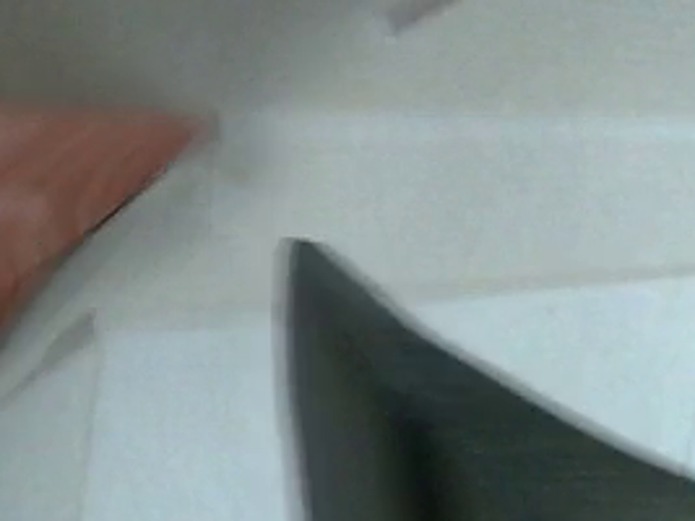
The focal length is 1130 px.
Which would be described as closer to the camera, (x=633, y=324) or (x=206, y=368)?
(x=206, y=368)

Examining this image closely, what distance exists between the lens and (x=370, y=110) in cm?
20.6

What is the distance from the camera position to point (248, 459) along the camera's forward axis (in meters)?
0.232

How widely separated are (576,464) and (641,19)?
142 mm

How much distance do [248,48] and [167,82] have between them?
1.4 centimetres

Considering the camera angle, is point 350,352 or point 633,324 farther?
point 633,324

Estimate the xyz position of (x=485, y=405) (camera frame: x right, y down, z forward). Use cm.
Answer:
(1.1, 1.2, 9.9)

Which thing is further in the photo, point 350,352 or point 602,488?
point 350,352

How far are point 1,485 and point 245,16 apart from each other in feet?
0.324

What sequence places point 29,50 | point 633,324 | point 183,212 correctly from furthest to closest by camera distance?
1. point 633,324
2. point 183,212
3. point 29,50

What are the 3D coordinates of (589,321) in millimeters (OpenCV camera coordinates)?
(52, 13, 269)

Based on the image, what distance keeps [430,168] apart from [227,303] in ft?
0.153

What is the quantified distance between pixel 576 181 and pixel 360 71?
0.214 ft

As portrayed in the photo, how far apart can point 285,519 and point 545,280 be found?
7.5cm

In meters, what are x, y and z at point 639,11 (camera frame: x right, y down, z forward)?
(0.050, -0.045, 0.209)

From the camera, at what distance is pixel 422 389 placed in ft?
0.329

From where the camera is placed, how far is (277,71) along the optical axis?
188 mm

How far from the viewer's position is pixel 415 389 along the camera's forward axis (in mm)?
100

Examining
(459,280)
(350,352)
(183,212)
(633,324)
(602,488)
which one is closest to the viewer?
(602,488)

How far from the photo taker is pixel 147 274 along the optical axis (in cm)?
20.5

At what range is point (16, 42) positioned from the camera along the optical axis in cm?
16.0

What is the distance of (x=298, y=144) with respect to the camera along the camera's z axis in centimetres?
20.5

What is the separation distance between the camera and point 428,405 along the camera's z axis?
97 mm
